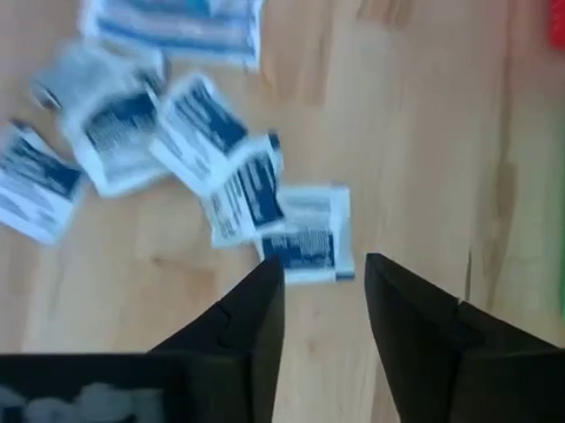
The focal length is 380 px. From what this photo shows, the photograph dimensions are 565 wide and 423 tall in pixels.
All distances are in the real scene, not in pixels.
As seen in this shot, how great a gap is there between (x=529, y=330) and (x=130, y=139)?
230 millimetres

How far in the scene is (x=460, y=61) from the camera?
0.676 feet

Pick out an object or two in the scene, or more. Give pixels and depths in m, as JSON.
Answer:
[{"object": "white-blue sachet", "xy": [305, 239], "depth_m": 0.198}]

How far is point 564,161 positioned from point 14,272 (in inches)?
11.62

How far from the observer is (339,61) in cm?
20.4

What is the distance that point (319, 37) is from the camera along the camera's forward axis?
204 mm

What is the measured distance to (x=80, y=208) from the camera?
19.5 cm

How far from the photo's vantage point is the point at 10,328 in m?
0.19

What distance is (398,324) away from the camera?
0.08m

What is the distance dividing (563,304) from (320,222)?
141 millimetres

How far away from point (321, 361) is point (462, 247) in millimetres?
96

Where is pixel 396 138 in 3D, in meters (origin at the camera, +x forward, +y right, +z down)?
(0.203, 0.061, -0.039)

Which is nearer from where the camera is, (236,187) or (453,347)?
(453,347)

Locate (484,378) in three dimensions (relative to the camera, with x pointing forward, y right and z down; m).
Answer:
(0.051, 0.028, 0.023)

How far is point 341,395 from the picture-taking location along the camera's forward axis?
196mm

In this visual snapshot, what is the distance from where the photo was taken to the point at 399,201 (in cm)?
20.1
